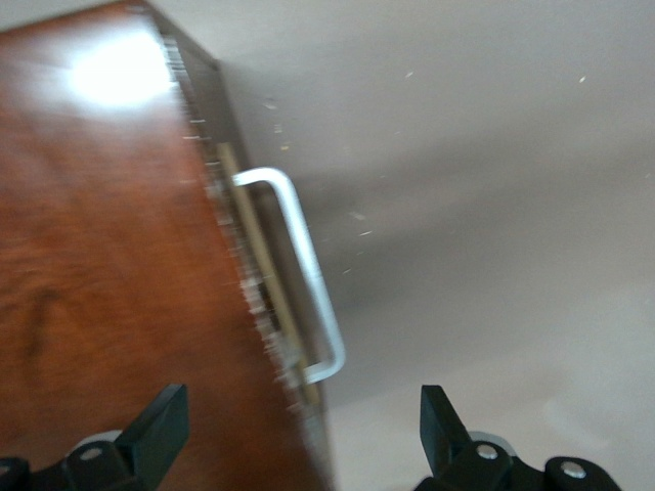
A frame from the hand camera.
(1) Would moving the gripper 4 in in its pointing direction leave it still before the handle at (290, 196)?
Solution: yes
